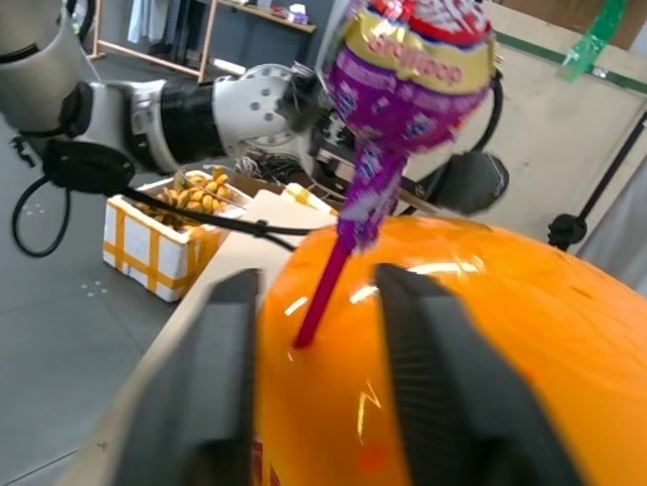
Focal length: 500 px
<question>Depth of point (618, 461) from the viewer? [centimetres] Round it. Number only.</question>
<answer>11</answer>
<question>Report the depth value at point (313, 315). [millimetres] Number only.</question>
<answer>125</answer>
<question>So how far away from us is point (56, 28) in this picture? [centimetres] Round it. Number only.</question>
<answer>28</answer>
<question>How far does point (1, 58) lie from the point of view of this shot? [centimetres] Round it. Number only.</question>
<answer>26</answer>
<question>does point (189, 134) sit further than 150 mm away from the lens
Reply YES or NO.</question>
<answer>YES</answer>
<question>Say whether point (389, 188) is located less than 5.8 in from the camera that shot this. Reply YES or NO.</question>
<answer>YES</answer>
